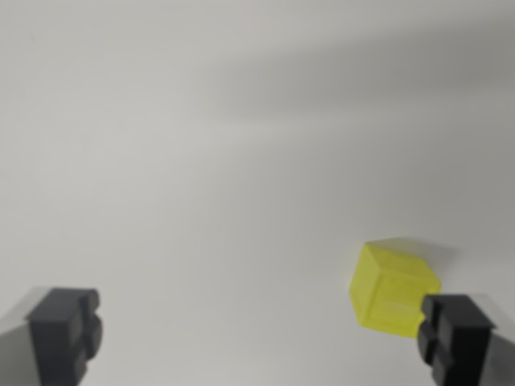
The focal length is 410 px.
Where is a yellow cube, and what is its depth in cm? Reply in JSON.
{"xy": [392, 281], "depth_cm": 33.4}
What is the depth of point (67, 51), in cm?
34.4
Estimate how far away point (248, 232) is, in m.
0.38
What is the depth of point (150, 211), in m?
0.38
